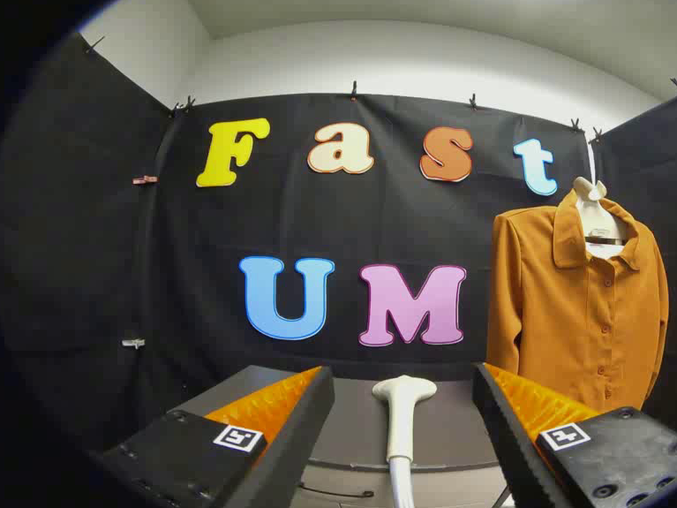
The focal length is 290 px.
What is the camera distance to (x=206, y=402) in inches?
16.01

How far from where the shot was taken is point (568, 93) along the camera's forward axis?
969mm

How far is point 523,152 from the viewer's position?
946 mm

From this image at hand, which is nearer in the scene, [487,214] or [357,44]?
[487,214]

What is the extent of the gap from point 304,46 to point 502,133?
3.667 ft

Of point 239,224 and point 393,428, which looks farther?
point 239,224

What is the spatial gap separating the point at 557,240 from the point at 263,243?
852 mm

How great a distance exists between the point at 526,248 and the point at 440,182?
0.631 m

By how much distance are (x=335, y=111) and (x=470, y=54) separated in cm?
86.3

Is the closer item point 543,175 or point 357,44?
point 543,175

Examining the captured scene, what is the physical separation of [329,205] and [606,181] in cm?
126.8

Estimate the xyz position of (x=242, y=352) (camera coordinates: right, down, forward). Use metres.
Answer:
(-0.360, 0.395, 0.941)

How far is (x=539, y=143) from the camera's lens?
37.40 inches

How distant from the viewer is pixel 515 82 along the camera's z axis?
100.4 centimetres

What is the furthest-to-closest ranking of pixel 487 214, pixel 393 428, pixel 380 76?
1. pixel 380 76
2. pixel 487 214
3. pixel 393 428

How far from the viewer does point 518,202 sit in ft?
3.029

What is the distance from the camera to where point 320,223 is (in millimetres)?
964

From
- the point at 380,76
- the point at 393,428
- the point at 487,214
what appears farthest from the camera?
the point at 380,76

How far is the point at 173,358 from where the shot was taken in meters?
0.950

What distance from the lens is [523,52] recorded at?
39.95 inches

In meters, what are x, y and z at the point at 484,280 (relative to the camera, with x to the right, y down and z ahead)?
(0.489, 0.107, 0.888)

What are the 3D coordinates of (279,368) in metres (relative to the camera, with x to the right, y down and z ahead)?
(-0.225, 0.450, 0.924)

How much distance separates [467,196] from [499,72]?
89.6 cm
